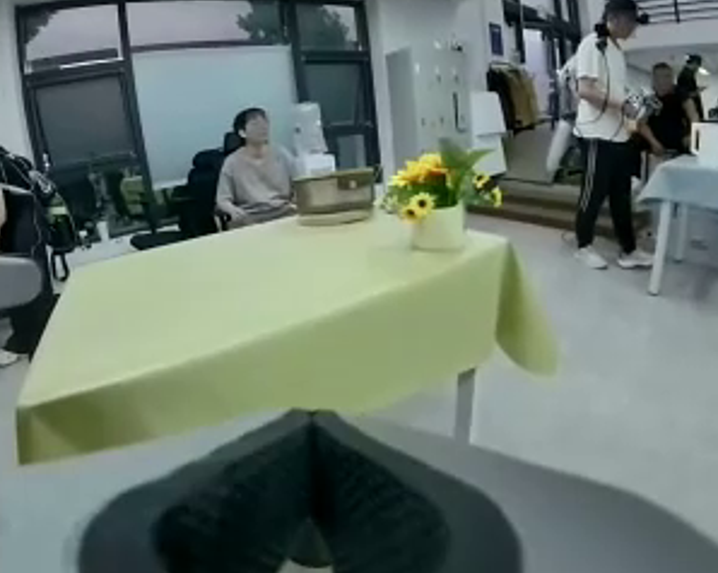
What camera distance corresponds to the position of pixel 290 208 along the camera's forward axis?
233.0 cm

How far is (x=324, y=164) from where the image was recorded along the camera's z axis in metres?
3.072

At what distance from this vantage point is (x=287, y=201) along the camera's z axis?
2.381 metres

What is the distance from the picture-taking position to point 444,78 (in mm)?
3521

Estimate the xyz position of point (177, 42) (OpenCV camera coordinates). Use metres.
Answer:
(-1.663, -2.250, 2.636)

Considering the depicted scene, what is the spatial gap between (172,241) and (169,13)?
7.364ft

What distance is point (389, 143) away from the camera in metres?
3.952

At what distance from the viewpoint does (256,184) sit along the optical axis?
2220mm

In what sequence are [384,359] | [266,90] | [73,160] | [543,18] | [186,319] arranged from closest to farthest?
[186,319] < [384,359] < [73,160] < [266,90] < [543,18]

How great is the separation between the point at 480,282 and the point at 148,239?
258.0 centimetres

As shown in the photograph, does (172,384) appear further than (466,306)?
No

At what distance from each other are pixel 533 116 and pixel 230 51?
13.584ft

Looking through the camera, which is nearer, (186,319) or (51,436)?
(51,436)

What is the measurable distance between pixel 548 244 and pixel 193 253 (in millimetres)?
2897

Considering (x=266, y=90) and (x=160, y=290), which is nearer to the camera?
(x=160, y=290)

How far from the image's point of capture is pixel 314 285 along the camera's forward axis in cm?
56.5

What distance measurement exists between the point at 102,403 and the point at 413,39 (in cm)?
455.1

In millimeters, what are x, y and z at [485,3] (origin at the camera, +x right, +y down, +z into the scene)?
(1908, -3887, 4118)

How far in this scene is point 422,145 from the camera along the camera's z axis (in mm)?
3595

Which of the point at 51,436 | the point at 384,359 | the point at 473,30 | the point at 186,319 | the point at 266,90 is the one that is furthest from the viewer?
the point at 473,30

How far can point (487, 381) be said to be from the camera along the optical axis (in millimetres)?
1483

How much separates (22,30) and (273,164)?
265.3cm

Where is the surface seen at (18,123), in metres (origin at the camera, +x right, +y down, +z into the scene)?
(-2.643, -1.193, 1.920)
